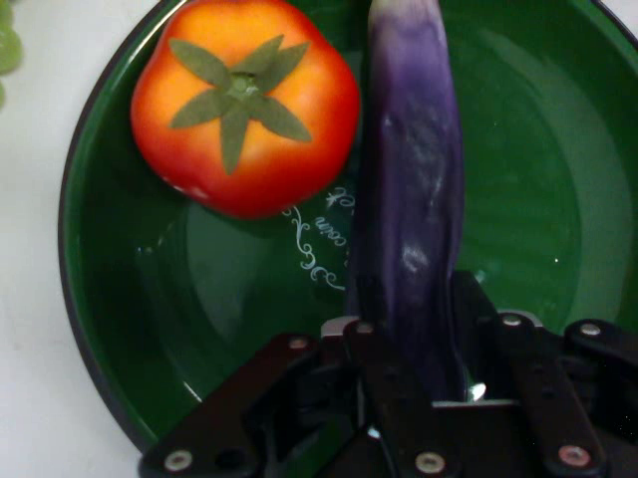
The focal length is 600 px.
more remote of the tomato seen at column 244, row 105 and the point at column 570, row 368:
tomato seen at column 244, row 105
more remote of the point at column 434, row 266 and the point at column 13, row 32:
point at column 13, row 32
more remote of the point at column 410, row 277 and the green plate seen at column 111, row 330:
green plate seen at column 111, row 330
